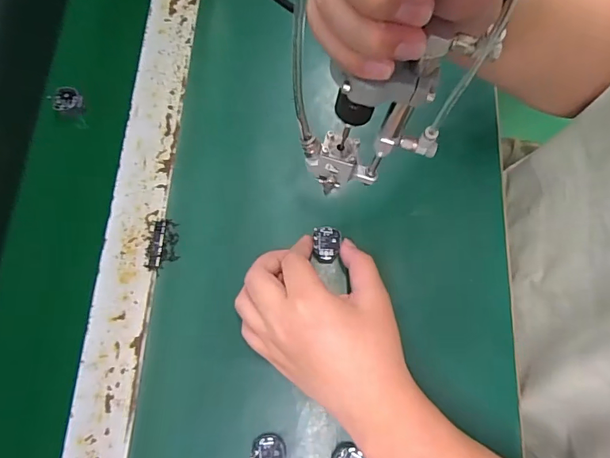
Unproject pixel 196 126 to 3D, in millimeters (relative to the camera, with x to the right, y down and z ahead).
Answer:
(-102, -96, 402)

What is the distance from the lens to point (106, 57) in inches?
24.12

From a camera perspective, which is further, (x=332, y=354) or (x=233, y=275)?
(x=233, y=275)

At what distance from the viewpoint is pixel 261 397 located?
33.8 centimetres

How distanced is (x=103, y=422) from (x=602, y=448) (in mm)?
362

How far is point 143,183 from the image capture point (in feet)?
1.257

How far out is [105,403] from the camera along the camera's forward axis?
33.3 cm

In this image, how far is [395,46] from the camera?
0.183 meters

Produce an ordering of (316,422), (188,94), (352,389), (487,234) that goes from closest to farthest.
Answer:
(352,389), (316,422), (487,234), (188,94)

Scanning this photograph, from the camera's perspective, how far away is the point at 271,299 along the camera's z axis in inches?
11.84

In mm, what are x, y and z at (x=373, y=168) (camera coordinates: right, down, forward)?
(48, -42, 299)

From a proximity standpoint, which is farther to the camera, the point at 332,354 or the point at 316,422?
the point at 316,422

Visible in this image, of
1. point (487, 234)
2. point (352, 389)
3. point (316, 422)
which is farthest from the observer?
point (487, 234)

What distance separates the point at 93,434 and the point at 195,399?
80 mm

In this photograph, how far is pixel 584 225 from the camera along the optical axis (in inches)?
12.33

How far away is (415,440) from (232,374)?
0.497 ft

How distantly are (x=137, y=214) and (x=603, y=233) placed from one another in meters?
0.361

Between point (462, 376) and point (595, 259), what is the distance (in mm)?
126

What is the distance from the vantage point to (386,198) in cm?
37.3

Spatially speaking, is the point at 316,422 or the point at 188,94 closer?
the point at 316,422

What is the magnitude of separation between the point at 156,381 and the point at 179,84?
27.0 cm

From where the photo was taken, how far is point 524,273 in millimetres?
373

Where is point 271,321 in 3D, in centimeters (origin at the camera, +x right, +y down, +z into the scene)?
(-2.3, 6.5, 30.0)
